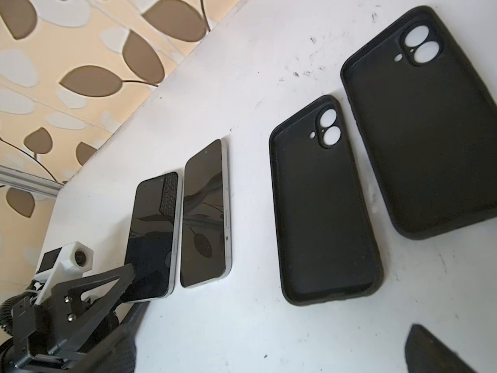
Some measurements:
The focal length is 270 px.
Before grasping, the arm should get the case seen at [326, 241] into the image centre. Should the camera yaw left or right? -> Right
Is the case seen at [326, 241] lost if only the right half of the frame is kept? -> No
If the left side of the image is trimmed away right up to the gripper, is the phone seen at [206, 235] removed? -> Yes
